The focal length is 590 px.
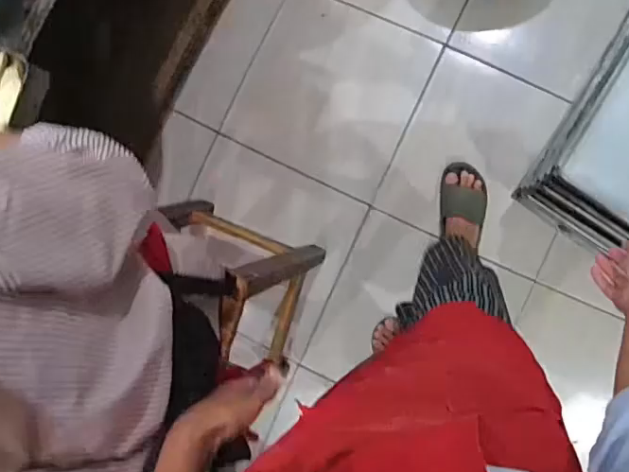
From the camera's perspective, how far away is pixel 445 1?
48.93 inches

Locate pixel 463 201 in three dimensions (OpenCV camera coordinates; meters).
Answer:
(0.320, -0.073, 1.228)

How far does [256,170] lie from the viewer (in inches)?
52.68

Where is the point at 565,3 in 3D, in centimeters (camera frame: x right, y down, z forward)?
(58.3, -54.6, 120.4)

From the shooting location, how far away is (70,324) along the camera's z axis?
45.6 centimetres

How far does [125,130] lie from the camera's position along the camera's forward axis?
1342 mm

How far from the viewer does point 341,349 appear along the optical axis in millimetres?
1318

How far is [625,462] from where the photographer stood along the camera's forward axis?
30.2 cm

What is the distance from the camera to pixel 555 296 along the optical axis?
1214mm

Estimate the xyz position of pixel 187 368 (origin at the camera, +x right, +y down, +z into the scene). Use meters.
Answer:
(-0.153, 0.156, 0.667)

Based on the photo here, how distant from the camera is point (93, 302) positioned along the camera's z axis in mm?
494

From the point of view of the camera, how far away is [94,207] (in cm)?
50.1
